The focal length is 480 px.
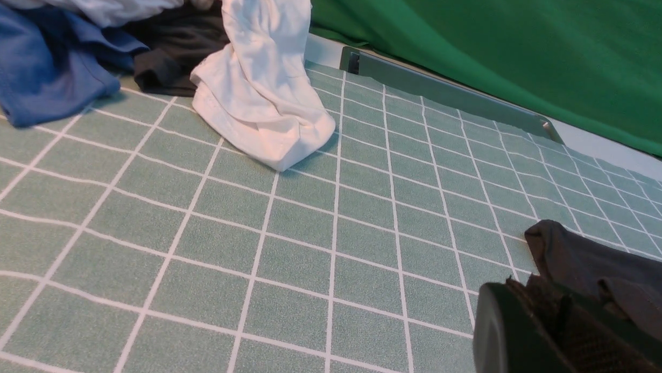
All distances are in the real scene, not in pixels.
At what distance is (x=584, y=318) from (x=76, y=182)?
275mm

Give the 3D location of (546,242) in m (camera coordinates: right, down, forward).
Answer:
(0.176, 0.046, 0.397)

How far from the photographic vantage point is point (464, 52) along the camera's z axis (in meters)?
0.624

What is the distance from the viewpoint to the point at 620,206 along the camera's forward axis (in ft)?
1.701

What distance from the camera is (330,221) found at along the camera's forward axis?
338mm

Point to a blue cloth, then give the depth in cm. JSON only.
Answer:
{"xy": [43, 76], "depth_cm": 33.3}

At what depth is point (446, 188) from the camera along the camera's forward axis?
42.8 centimetres

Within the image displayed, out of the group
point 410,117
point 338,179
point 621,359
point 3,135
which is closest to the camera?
point 621,359

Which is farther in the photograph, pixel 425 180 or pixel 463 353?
pixel 425 180

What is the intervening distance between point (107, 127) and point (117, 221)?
0.291 ft

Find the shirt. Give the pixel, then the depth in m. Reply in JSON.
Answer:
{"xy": [592, 259], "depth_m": 0.413}

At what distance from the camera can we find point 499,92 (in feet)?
2.139

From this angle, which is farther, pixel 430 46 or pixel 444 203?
pixel 430 46

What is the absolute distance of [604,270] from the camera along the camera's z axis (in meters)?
0.408

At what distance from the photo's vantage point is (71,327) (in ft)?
0.718

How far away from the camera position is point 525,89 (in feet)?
2.127

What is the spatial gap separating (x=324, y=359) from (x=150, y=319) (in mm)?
89

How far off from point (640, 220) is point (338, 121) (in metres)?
0.336

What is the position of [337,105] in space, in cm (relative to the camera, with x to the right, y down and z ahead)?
(0.6, -7.9, 47.9)

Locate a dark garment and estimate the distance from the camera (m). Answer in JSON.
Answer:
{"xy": [172, 49], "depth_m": 0.397}
